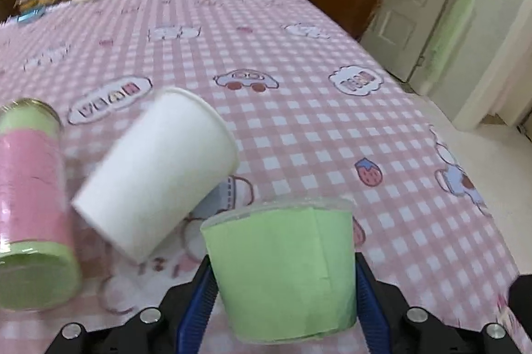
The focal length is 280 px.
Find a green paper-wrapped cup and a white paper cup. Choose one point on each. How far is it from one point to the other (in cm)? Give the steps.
Green paper-wrapped cup: at (283, 263), depth ≈ 8.5 cm
White paper cup: at (173, 156), depth ≈ 13.7 cm
Gap across the image ≈ 6.8 cm
Depth gap = 13.7 - 8.5 = 5.2 cm
Total distance = sqrt(gap across the image^2 + depth gap^2) = sqrt(6.8^2 + 5.2^2) = 8.6 cm
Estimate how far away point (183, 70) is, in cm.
28.5
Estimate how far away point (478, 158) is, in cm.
166.3
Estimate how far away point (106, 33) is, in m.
0.328
